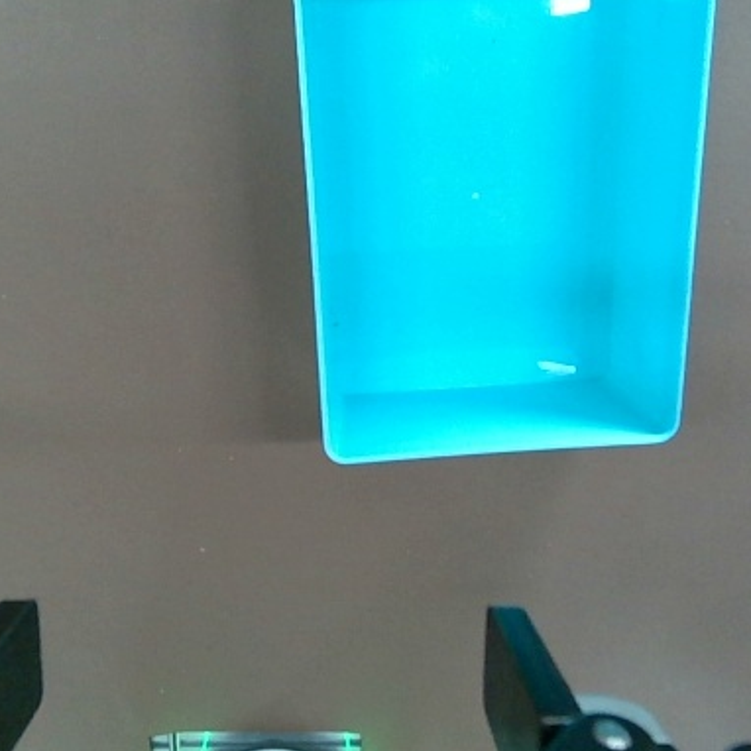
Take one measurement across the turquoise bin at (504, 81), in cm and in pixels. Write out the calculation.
True size ≈ 25.8 cm
Edge pixels: (309, 203), (698, 178)
Apparent size = sqrt((698 - 309)^2 + (203 - 178)^2) = 390 px
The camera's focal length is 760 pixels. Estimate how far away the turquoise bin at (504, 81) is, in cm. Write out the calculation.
Distance from the camera = focal length * true size / apparent size = 760 * 25.8 / 390 = 50.3 cm
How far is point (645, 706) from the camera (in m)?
0.71
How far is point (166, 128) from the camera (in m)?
0.55
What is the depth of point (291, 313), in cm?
59.0
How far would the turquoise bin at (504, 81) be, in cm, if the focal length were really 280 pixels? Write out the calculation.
Distance from the camera = focal length * true size / apparent size = 280 * 25.8 / 390 = 18.5 cm
